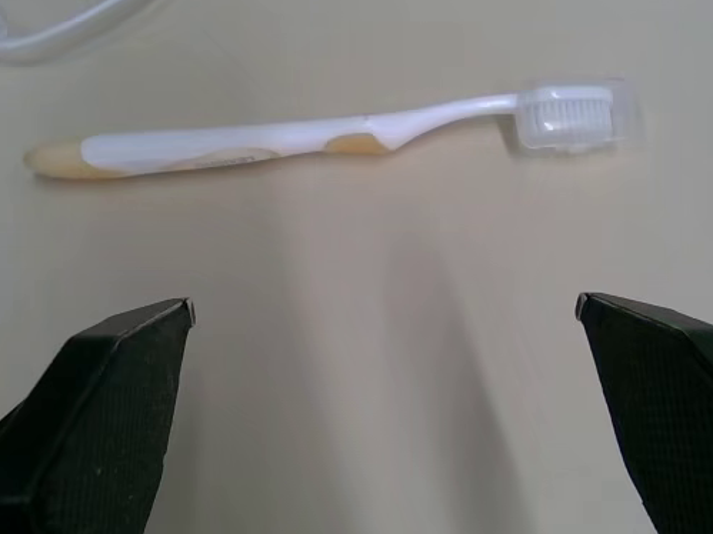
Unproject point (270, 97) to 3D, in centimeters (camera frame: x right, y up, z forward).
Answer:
(-2.9, 5.7, 18.9)

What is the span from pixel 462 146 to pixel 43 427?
0.147 m

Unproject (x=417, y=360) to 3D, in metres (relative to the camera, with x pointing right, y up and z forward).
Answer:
(0.016, -0.025, 0.150)

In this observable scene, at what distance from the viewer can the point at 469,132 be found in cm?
18.0

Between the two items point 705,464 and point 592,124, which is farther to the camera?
point 592,124

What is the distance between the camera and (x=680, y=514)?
0.071m

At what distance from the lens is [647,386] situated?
3.12 inches

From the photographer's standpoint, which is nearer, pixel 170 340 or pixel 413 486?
pixel 170 340

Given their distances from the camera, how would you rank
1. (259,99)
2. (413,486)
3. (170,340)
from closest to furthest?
(170,340) → (413,486) → (259,99)

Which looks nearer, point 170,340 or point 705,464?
point 705,464

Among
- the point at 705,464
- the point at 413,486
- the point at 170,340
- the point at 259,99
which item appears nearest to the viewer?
the point at 705,464

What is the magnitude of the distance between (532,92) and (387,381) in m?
0.100

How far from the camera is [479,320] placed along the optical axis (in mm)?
154

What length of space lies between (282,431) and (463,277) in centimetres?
6.5

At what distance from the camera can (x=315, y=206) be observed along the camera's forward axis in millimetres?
171

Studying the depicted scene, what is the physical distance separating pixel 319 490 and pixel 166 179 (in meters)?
0.103

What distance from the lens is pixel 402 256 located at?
0.163 m

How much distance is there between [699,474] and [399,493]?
0.080 metres

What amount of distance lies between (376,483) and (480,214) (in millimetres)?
82

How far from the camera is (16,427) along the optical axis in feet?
0.200

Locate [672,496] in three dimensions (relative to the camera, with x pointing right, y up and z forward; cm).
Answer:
(4.2, -3.0, 7.3)

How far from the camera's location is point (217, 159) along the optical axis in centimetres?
16.5

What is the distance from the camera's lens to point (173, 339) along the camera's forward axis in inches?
3.73
